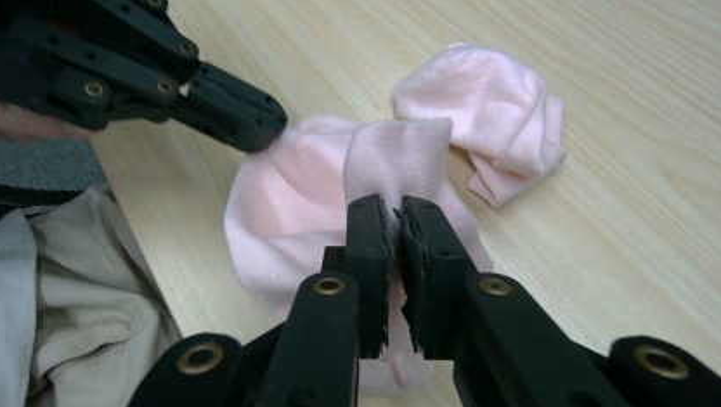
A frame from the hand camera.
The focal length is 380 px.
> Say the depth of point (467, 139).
The camera is 0.183 meters from point (467, 139).
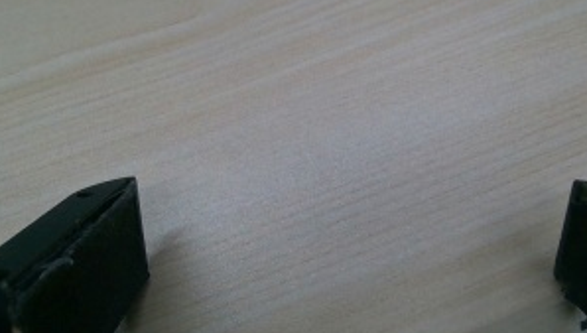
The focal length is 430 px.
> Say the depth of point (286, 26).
The camera is 0.142 meters from point (286, 26).
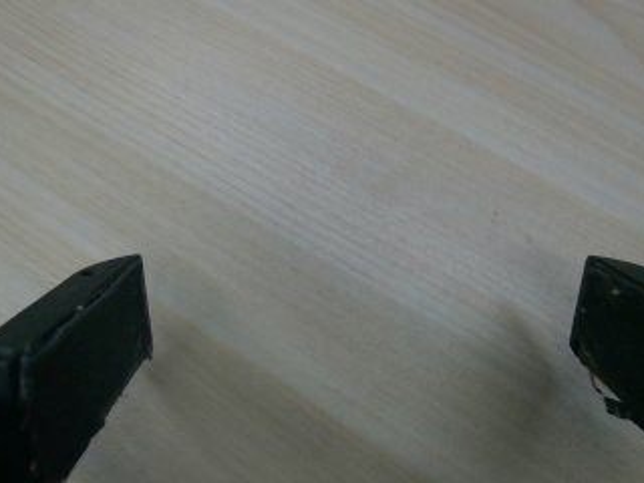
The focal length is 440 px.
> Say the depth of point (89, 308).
The camera is 0.066 meters from point (89, 308).
